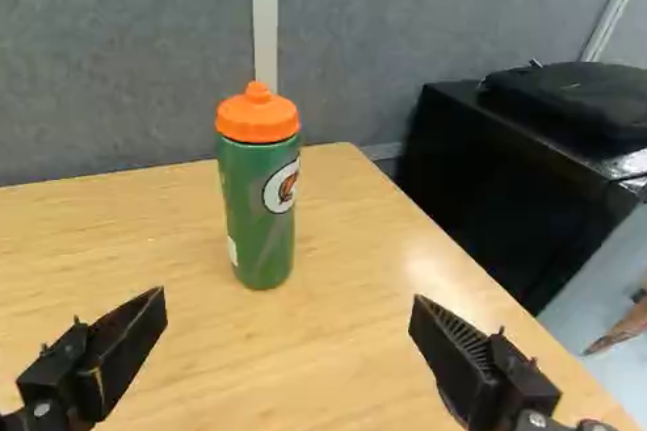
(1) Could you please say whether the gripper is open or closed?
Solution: The gripper is open, with its two fingers spread wide apart.
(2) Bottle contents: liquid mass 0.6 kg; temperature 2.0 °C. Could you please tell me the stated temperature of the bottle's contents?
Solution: 2.0 °C
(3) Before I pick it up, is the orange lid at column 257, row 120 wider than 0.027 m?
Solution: Yes
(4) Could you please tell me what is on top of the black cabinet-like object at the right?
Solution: A black bag-like item
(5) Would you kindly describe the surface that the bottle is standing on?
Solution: The bottle is standing on a light wood-grain tabletop.
